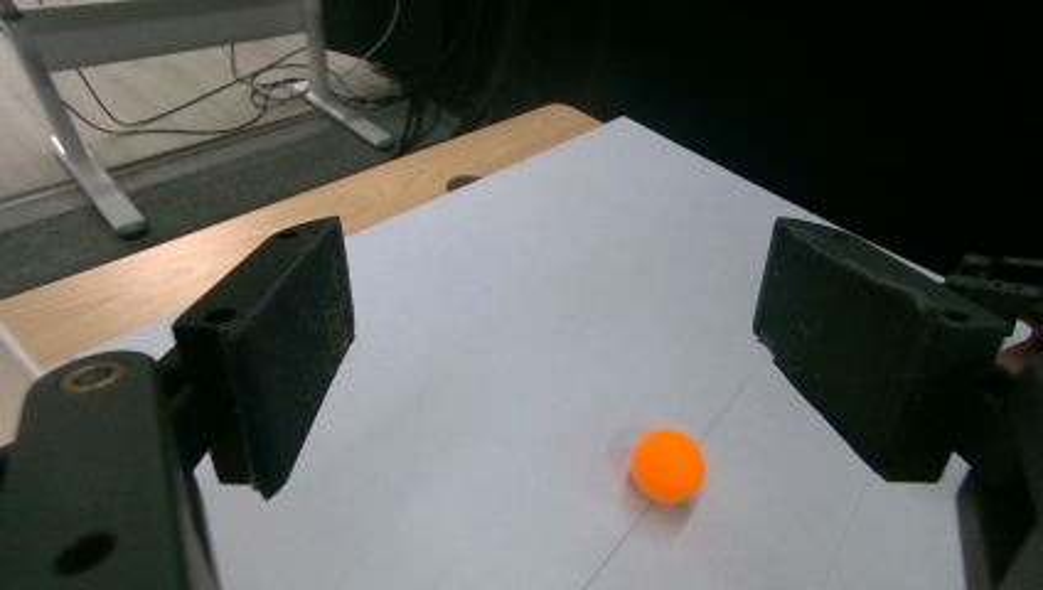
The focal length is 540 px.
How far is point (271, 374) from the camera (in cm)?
7.5
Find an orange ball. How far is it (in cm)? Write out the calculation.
Position in the image: (667, 468)
Edge pixels: (630, 465), (704, 465)
Size in the image = 704 − 630 = 74 px
Physical size ≈ 3.9 cm
Depth = focal length × physical size ÷ size in the image = 540 × 3.9 ÷ 74 = 28.5 cm
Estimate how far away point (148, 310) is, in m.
0.38
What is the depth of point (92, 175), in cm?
143.9
